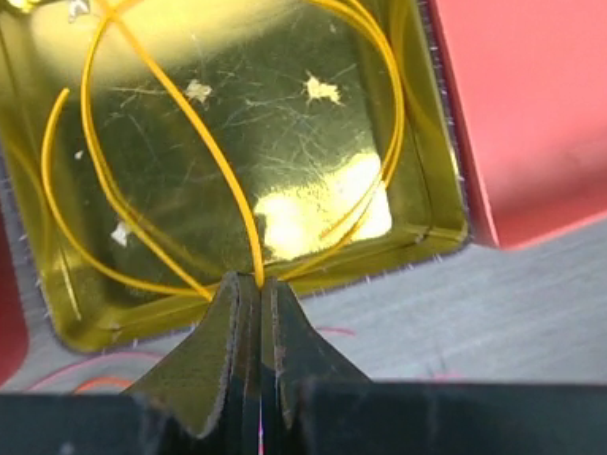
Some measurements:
How far back from the lens is the point at (301, 10)? Maybe 11.2in.
I want to know how far the point at (458, 257) is from the camera. Somewhere near 12.0in.
depth from camera for the point at (114, 87) I'd estimate 10.8in.
Quick one: the point at (588, 254) or the point at (122, 40), which is farther out from the camera? The point at (588, 254) is more distant.
So how far away from us is the point at (84, 265) in this picture? 10.5in.
Can you measure the point at (114, 87) to the point at (588, 254)? Roughly 9.5in in a straight line.
how far away is the point at (178, 287) from the camera in this shot Around 10.9in.
how far the point at (458, 257) from the point at (178, 287) roughly 5.3in
